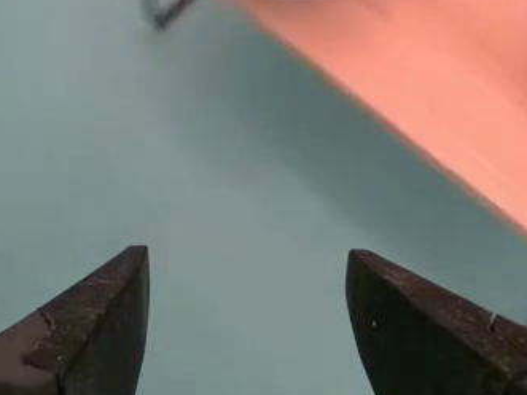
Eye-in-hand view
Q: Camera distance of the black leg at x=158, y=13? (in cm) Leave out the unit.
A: 48.4
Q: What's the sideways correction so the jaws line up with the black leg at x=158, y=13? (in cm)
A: left: 5.0
